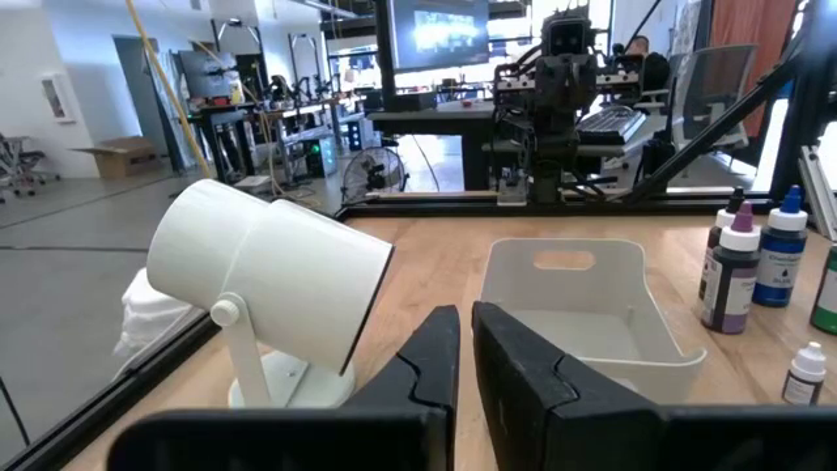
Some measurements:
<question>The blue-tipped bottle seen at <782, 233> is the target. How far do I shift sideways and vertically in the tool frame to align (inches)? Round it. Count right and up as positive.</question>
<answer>[13, -3]</answer>
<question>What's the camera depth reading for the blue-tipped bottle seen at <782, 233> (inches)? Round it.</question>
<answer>16</answer>
